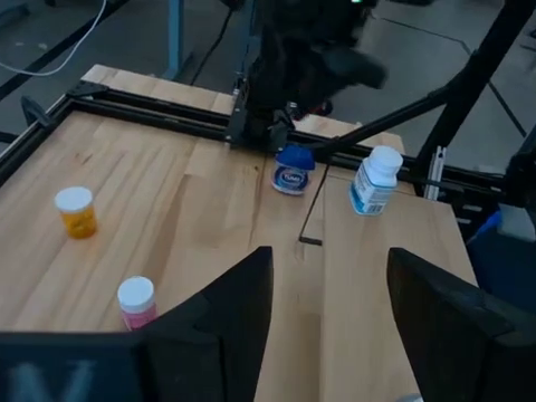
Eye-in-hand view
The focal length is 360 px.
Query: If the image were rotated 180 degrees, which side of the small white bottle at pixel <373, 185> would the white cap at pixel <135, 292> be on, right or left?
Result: right
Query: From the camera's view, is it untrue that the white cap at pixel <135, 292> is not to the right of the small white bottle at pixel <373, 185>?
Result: no
